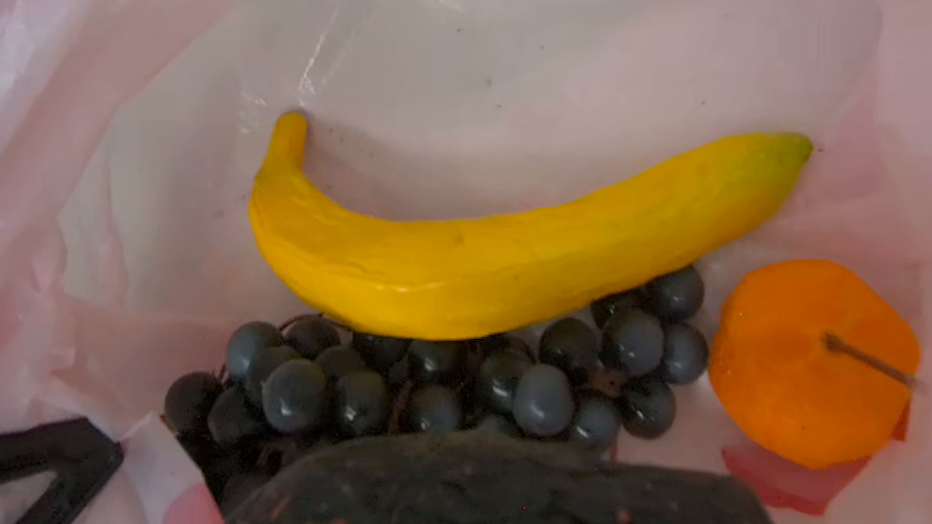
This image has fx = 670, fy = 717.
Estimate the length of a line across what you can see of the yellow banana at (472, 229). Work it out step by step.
Actual size ≈ 15.1 cm
Edge pixels: (250, 220), (732, 241)
Apparent size = sqrt((732 - 250)^2 + (241 - 220)^2) = 482 px
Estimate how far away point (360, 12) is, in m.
0.267
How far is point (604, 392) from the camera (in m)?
0.200
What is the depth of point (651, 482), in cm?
8.6
